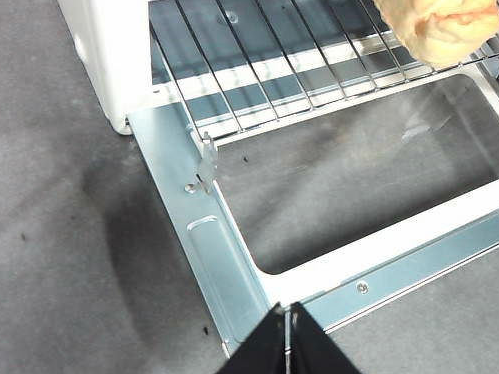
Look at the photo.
With the gripper as reference, the bread at (x=435, y=6) sits to the right.
In the end effector frame, the vertical misalignment between the approach axis and the bread at (x=435, y=6) is nine centimetres up.
The forward distance from the fingertips along the gripper's pointing direction to the bread at (x=435, y=6) is nineteen centimetres.
